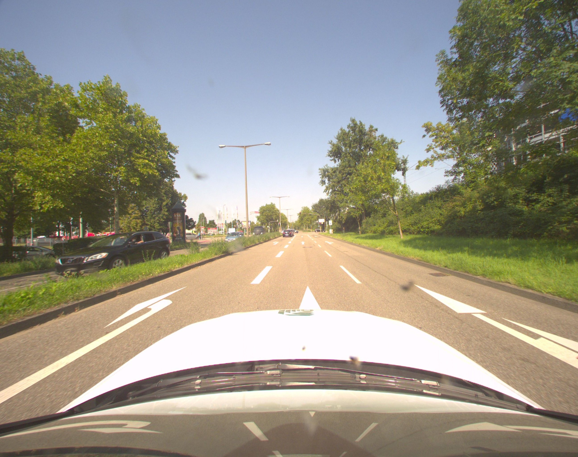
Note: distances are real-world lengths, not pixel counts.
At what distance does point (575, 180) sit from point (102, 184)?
112ft

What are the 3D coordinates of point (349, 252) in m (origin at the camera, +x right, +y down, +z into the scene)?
(3.55, 1.56, 13.61)

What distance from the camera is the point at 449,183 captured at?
78.4 ft

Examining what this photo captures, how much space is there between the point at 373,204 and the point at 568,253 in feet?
40.9

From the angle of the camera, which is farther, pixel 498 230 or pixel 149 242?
pixel 498 230

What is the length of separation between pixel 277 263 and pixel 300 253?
4.04 m

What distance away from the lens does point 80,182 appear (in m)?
14.8

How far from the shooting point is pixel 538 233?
1024cm

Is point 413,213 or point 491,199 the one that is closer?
point 491,199

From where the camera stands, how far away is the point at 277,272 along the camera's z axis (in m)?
7.63

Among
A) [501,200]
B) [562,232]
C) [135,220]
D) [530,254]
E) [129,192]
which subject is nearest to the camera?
[530,254]

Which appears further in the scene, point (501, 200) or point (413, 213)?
point (413, 213)

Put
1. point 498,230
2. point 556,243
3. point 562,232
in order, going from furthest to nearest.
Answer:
point 498,230 → point 562,232 → point 556,243

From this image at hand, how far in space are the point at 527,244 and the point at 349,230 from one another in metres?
39.3

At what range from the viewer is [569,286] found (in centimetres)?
412

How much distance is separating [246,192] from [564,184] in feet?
73.4

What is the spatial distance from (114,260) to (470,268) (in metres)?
12.0

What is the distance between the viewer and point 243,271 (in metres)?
7.83

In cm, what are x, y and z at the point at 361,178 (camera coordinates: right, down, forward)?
(603, -426, 1904)

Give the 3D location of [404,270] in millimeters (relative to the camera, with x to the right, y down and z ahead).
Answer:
(3929, 1504, 7595)

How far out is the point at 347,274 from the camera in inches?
278

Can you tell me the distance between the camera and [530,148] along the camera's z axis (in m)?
5.83

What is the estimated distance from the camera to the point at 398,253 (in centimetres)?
1101
